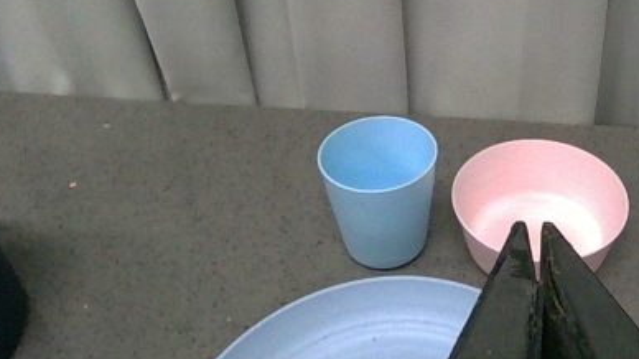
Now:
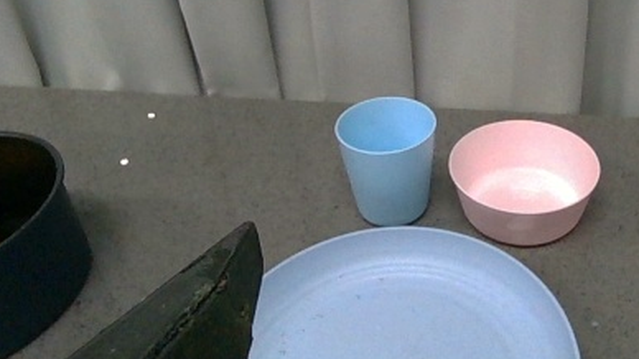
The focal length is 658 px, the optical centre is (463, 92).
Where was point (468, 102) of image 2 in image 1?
[469, 111]
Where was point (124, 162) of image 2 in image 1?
[72, 184]
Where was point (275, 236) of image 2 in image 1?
[249, 280]
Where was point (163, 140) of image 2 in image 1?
[120, 157]
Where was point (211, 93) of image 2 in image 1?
[176, 98]
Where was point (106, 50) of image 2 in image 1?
[53, 51]
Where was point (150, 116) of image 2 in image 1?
[105, 126]
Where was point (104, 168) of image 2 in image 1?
[49, 193]
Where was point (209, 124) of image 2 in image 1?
[174, 137]
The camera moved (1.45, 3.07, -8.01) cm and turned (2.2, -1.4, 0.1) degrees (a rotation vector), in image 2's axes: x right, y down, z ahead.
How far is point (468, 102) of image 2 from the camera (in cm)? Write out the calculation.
Same point in image 1: (469, 111)
Lens distortion: small
With the camera's turn undone = (469, 111) rotated by (-2.2, 1.4, -0.1) degrees = (485, 136)
Parallax in y = 136 - 102 = 34 px
Pixels from centre = 136 - 92 = 44 px
Depth = (focal length * move down - pixels from centre * move ahead) / parallax = (658 * 3.07 - 44 * (-8.01)) / 34 = (2020.06 - (-352.44)) / 34 = 2372.5 / 34 = 69.8 cm
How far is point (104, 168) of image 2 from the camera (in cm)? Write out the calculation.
Same point in image 1: (49, 193)
Lens distortion: small
With the camera's turn undone = (49, 193) rotated by (-2.2, 1.4, -0.1) degrees = (69, 218)
Parallax in y = 218 - 168 = 50 px
Pixels from centre = 218 - 92 = 126 px
Depth = (focal length * move down - pixels from centre * move ahead) / parallax = (658 * 3.07 - 126 * (-8.01)) / 50 = (2020.06 - (-1009.26)) / 50 = 3029.32 / 50 = 60.6 cm
